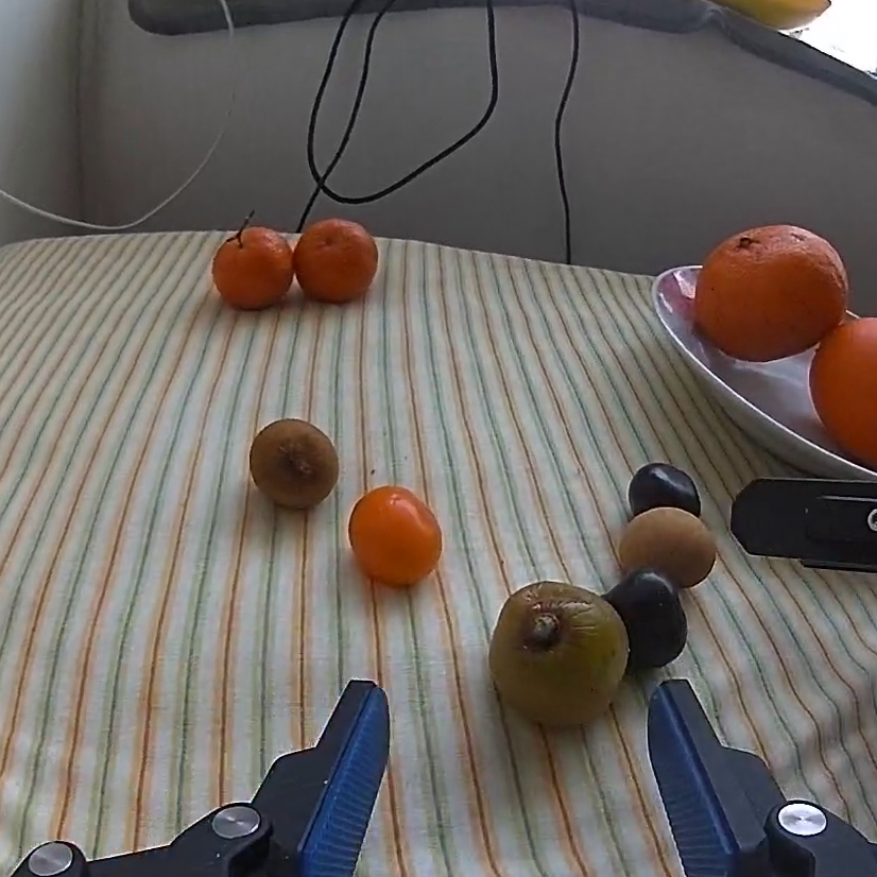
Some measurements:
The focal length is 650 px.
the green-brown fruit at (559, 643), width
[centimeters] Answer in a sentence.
The true width of the green-brown fruit at (559, 643) is 3.0 centimeters.
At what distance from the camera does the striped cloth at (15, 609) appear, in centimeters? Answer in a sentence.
In camera coordinates, the striped cloth at (15, 609) has a depth of 13.4 centimeters.
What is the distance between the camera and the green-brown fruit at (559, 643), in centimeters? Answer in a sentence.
The green-brown fruit at (559, 643) has a depth from the camera of 13.4 centimeters.
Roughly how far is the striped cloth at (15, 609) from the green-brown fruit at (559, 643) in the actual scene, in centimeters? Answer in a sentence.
The distance separating the striped cloth at (15, 609) and the green-brown fruit at (559, 643) is roughly 14.1 centimeters.
